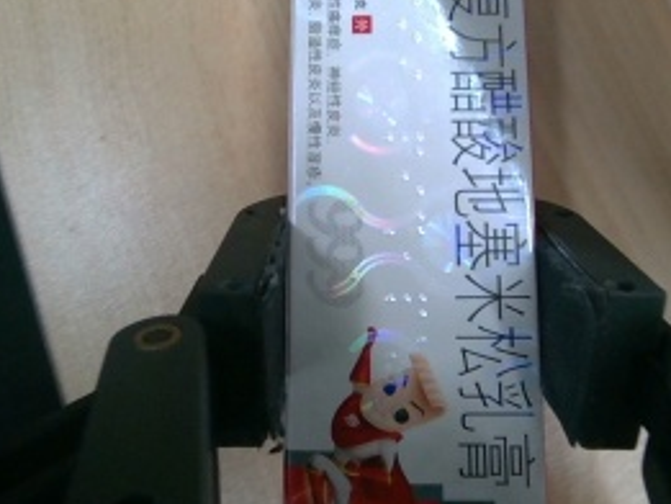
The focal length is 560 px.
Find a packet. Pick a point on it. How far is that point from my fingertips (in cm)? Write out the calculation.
Where the fingertips would meet: at (400, 250), depth ~ 11.2 cm
Packet: at (412, 397), depth ~ 7.5 cm
Ahead = object depth - fingertip depth = 7.5 - 11.2 = -3.7 cm
Right of the fingertips ~ -0.1 cm
Down from the fingertips ~ 1.7 cm
Total distance = sqrt(ahead**2 + right**2 + down**2) = sqrt((-3.7)**2 + (-0.1)**2 + 1.7**2) = 4.1 cm
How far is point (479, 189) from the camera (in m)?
0.079
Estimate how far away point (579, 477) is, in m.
0.106
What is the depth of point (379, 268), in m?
0.078
